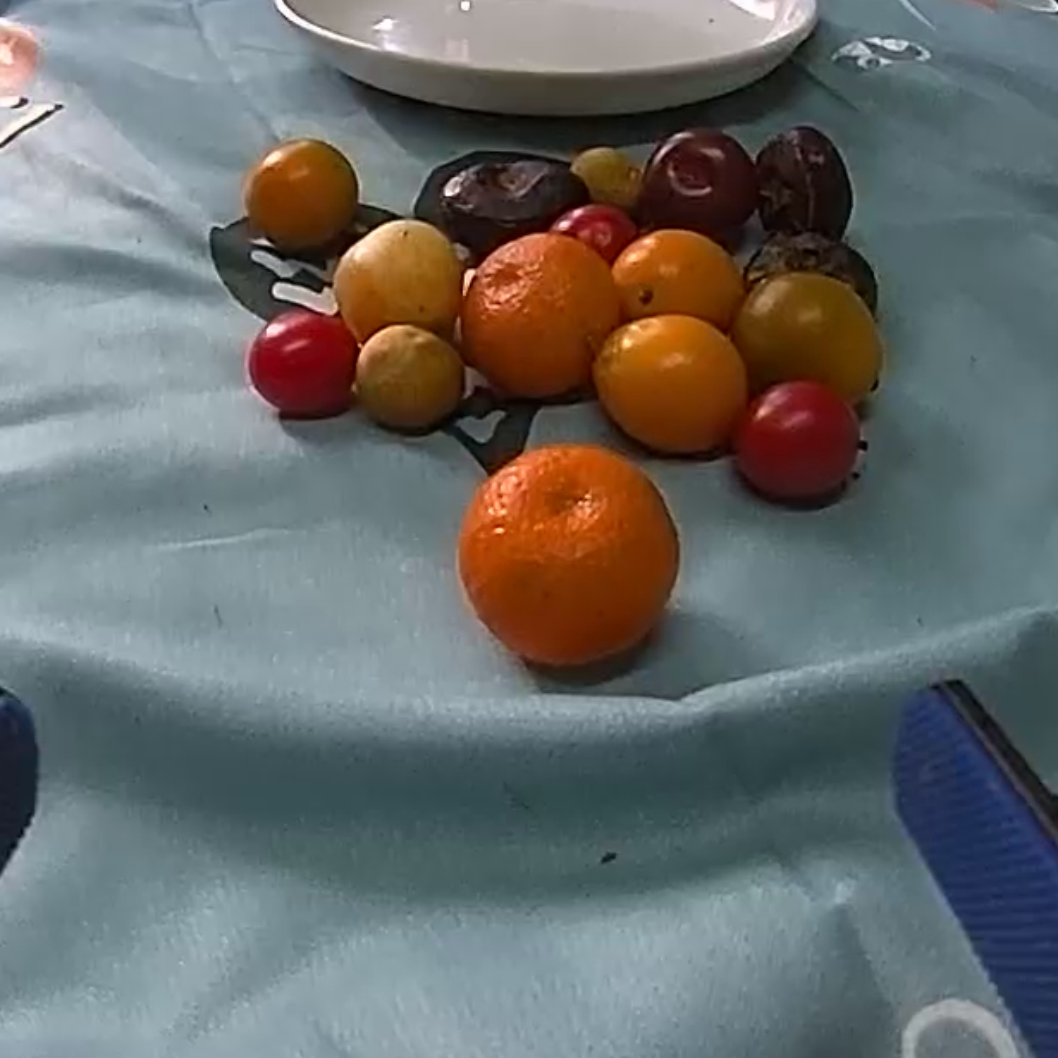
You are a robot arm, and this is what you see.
Q: Compare the depth of the white plate near (532, 14) and the large orange near (570, 549); which is closer to the camera? Format: JSON
A: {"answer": "large orange"}
Q: Tell me if the large orange near (570, 549) would slide into a 10 cm opening without touching the sides. Format: JSON
A: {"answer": true}
